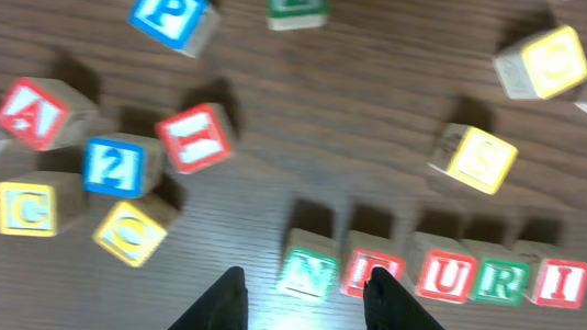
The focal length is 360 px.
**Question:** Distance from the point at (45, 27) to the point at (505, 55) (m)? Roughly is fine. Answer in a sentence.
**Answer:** The point at (505, 55) and the point at (45, 27) sit about 0.27 meters from each other.

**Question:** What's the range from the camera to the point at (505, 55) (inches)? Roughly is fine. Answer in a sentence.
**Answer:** The distance from the camera to the point at (505, 55) is 8 inches.

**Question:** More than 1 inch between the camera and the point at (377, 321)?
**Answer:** Yes.

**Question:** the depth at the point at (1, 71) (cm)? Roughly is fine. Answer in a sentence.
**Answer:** Seen from the camera, the point at (1, 71) lies at a depth of 21 centimeters.

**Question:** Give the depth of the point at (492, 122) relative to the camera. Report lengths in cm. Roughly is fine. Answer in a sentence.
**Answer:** The camera is separated from the point at (492, 122) by 22 centimeters.

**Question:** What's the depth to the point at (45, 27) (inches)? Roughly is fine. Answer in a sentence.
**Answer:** The z-distance from the camera to the point at (45, 27) is 8 inches.

